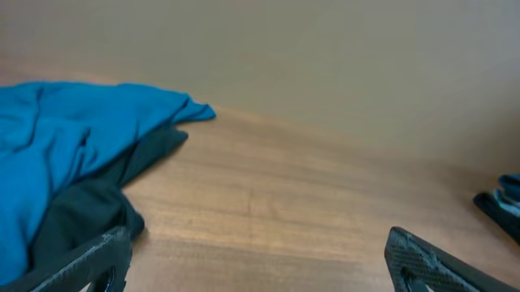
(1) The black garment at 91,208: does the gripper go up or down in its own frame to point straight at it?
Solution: down
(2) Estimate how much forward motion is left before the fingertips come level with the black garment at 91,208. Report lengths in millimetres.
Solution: 120
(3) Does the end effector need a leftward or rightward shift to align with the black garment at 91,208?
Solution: left
